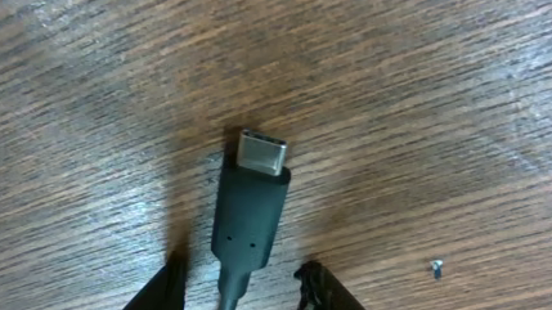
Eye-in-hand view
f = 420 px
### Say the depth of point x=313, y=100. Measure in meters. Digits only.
0.071

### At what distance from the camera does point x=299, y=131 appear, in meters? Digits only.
0.074

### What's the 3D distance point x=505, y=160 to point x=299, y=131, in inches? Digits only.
1.5

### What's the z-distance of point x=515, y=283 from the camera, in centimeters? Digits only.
9.9

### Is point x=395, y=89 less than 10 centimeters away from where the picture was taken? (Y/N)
Y

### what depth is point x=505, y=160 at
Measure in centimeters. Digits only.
7.9

